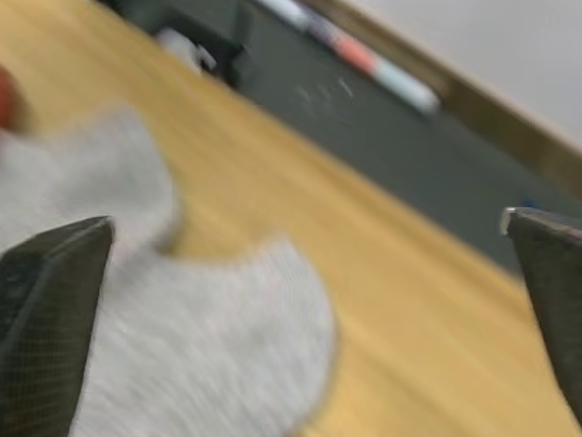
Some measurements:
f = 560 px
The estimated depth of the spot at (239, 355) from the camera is 20.3 centimeters.
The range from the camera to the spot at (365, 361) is 21.2 centimeters.
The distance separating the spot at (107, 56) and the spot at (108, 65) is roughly 0.8 centimeters.
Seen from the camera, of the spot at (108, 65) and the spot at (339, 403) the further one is the spot at (108, 65).
